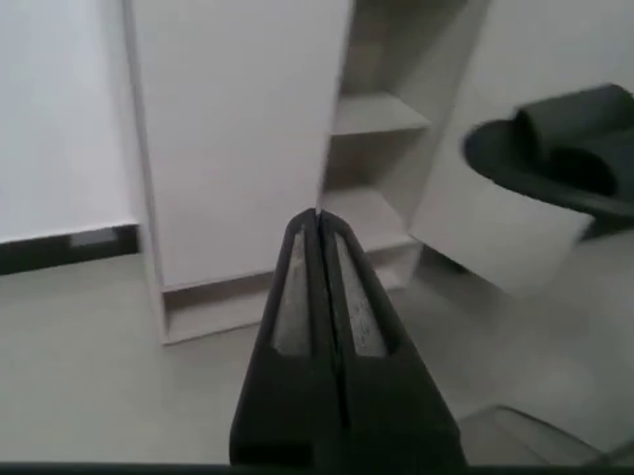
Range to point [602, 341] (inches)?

39.8

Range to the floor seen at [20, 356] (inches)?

27.3

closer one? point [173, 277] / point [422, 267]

point [173, 277]

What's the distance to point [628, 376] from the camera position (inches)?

37.6

